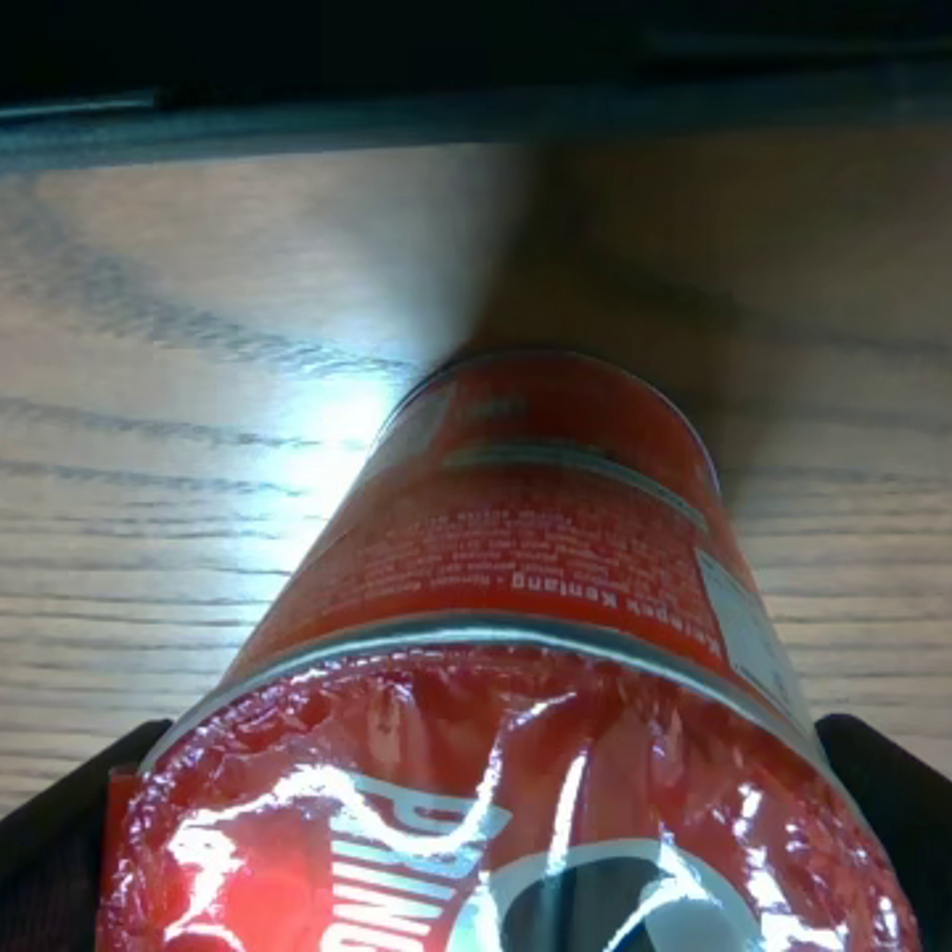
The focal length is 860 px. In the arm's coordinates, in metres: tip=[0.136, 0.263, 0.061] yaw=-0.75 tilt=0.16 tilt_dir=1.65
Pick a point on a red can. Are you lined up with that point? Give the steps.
Red can: at (495, 762)
Spot straight below the gripper: (531, 529)
Error right in the picture ≈ 0.004 m
Error up in the picture ≈ 0.021 m (as if seen from straight overhead; perspective puts the point's pixel below the landing spot)
Picture right, in the arm's axes = (cos(yaw), sin(yaw)) = (cos(-0.75), sin(-0.75)) = (0.732, -0.682)
Picture up, in the arm's axes = (-sin(yaw), cos(yaw)) = (0.682, 0.732)
Move = error right × picture right + error up × picture up = 0.004 × (0.732, -0.682) + 0.021 × (0.682, 0.732) = (0.017, 0.013) m
Goal = tip + move = (0.136, 0.263) + (0.017, 0.013) = (0.153, 0.276) m
Distance to move = √(0.017² + 0.013²) = 0.021 m
Lined up (within 0.02 m)? 0.021 ≥ 0.02, so no
